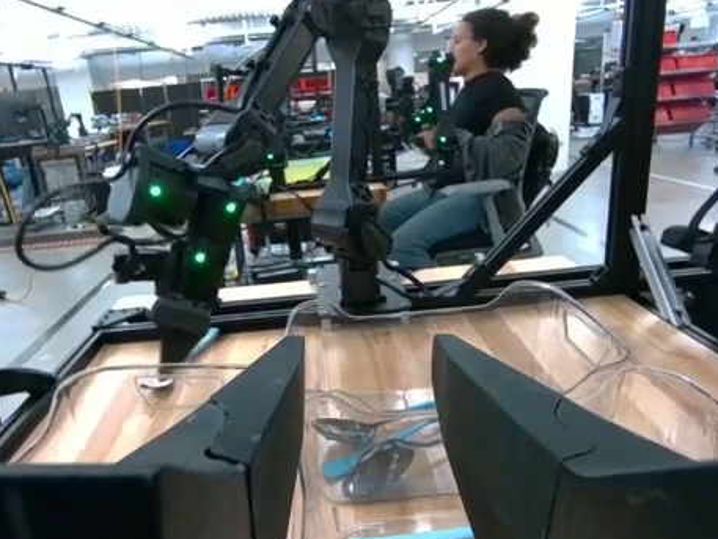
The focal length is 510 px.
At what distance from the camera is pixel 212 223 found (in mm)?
509

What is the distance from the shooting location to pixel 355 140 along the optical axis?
644 millimetres

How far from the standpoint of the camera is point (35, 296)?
351.2cm

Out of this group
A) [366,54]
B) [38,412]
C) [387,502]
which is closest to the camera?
[387,502]

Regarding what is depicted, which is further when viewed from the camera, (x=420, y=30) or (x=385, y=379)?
(x=420, y=30)

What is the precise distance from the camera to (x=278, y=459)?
7.4 cm

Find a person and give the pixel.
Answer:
(481, 126)

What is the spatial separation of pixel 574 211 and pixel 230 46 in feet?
11.757

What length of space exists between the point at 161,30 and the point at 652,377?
5401mm

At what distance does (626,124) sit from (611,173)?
64mm

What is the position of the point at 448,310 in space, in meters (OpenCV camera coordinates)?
(0.123, 0.057, 0.716)

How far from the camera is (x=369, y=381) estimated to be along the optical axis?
563 mm

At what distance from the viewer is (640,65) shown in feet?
2.107

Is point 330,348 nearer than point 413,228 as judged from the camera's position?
Yes

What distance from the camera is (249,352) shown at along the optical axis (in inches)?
25.61

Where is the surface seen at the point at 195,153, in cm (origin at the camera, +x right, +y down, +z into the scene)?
(-17.1, -12.2, 52.2)

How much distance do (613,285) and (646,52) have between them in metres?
0.301

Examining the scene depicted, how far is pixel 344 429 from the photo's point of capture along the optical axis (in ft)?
1.567
